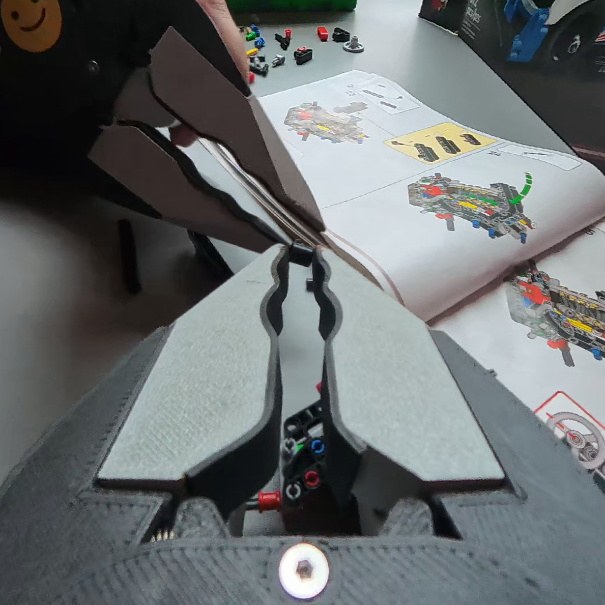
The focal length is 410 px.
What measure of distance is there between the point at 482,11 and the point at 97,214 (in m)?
0.453

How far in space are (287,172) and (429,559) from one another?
0.509ft

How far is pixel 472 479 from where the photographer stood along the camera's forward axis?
65mm

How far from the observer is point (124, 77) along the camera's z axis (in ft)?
0.563

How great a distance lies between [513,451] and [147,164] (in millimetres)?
172

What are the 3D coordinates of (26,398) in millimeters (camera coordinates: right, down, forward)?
(-128, 43, 192)

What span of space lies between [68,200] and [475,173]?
27.9cm

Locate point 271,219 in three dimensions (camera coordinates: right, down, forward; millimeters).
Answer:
(-20, -57, 270)

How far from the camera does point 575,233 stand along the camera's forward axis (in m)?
0.268

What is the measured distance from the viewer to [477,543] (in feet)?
0.189

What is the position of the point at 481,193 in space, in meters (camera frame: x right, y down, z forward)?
(0.113, -0.070, 0.256)

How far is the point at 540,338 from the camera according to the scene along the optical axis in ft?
0.711

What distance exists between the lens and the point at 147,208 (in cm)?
18.3

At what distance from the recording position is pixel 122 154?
177mm

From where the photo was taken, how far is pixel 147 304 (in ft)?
0.745

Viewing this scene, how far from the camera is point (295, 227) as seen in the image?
0.611ft
